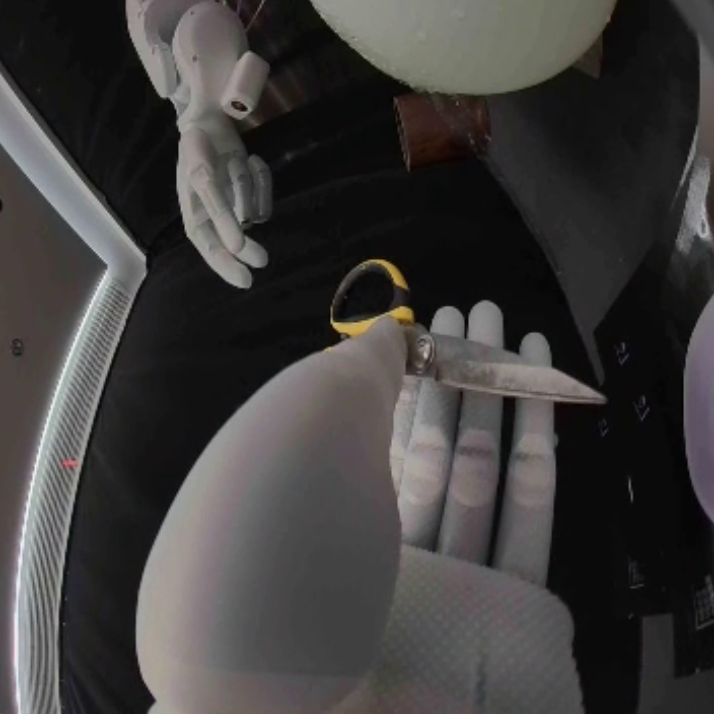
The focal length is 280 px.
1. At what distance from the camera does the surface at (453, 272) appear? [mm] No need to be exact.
613 mm.
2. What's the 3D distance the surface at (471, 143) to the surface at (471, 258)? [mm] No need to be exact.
320 mm.
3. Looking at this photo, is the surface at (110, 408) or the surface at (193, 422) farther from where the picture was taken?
The surface at (110, 408).
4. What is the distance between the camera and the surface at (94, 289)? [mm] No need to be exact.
998 mm.
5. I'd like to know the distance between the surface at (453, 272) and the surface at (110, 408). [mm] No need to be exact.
1375 mm.
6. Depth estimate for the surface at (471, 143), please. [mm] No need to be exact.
317 mm.
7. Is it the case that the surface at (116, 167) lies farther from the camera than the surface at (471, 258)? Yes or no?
Yes.
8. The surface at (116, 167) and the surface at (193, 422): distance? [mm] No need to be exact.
1171 mm.
